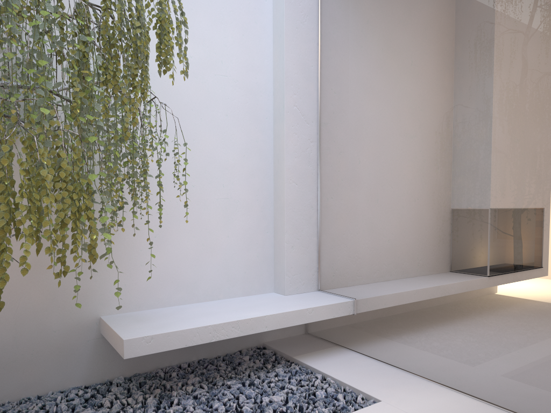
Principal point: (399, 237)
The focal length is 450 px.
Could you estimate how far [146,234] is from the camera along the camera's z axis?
9.73ft

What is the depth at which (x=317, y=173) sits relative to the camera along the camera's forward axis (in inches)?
141

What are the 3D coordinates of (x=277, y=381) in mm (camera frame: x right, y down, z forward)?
(-774, 916, 2866)

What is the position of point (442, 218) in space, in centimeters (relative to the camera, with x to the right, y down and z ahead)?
(22, -11, 262)

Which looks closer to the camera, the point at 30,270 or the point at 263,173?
the point at 30,270

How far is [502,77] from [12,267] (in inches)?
112

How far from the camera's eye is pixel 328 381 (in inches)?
110

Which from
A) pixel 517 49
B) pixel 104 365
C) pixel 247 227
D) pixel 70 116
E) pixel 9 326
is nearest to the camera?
pixel 70 116

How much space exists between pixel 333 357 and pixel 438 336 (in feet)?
2.97

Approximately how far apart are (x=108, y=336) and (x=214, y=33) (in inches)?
83.2

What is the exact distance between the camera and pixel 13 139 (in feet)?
4.30

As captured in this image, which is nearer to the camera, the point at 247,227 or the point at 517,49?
the point at 517,49

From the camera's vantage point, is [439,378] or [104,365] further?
[104,365]

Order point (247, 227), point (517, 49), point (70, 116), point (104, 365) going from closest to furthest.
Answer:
point (70, 116) < point (517, 49) < point (104, 365) < point (247, 227)

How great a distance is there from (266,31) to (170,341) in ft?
7.70

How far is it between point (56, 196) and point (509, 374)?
2049 mm

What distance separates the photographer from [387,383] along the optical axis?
271 centimetres

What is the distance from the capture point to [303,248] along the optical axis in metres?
3.54

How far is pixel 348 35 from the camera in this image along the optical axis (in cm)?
324

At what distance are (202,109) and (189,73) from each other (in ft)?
0.81

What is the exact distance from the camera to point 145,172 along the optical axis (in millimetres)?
2228

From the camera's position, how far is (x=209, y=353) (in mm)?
3284

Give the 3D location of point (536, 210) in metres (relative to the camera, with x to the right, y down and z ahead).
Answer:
(0.64, -0.13, 2.17)
